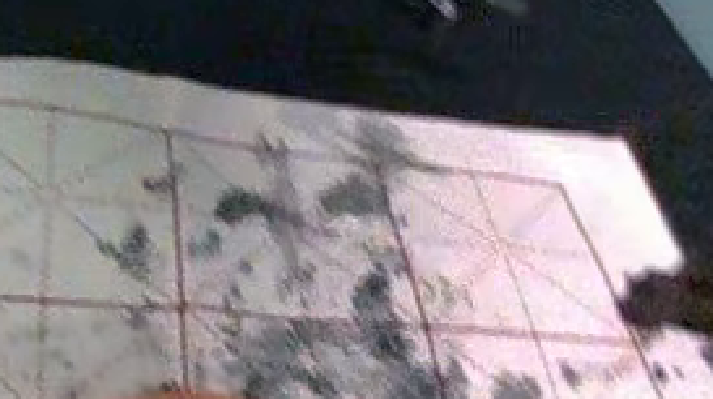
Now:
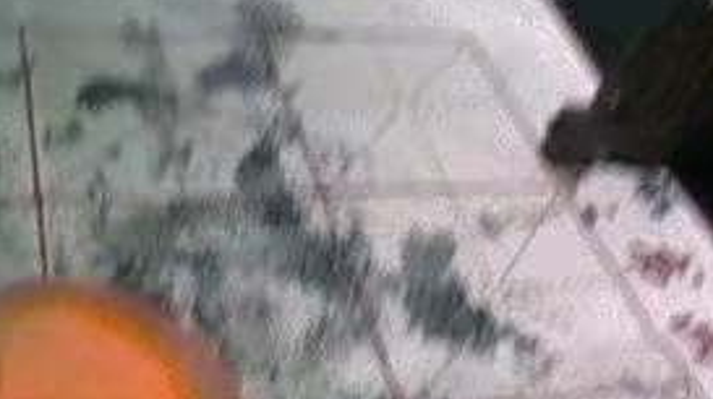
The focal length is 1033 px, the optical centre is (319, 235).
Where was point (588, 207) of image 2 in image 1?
[659, 367]
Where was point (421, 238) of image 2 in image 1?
[511, 381]
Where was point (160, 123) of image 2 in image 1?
[287, 243]
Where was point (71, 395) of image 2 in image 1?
out of view
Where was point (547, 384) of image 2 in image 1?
out of view
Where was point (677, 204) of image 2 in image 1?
out of view
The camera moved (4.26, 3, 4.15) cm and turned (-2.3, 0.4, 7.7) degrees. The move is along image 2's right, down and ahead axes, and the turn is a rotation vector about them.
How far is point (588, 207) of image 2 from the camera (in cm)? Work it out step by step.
In image 1: (659, 367)
Lens distortion: small
Without the rotation = (659, 367) rotated by (2.3, -0.4, -7.7) degrees = (662, 279)
Disparity in x = 662 − 588 = 74 px
Pixels from centre = 662 − 319 = 343 px
Depth = (focal length × move right − pixels from centre × move ahead) / disparity = (1033 × 4.26 − 343 × 4.15) / 74 = (4400.58 − 1423.45) / 74 = 2977.13 / 74 = 40.2 cm
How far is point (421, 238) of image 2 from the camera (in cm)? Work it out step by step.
In image 1: (511, 381)
Lens distortion: small
Without the rotation = (511, 381) rotated by (2.3, -0.4, -7.7) degrees = (518, 313)
Disparity in x = 518 − 421 = 97 px
Pixels from centre = 518 − 319 = 199 px
Depth = (focal length × move right − pixels from centre × move ahead) / disparity = (1033 × 4.26 − 199 × 4.15) / 97 = (4400.58 − 825.85) / 97 = 3574.73 / 97 = 36.9 cm
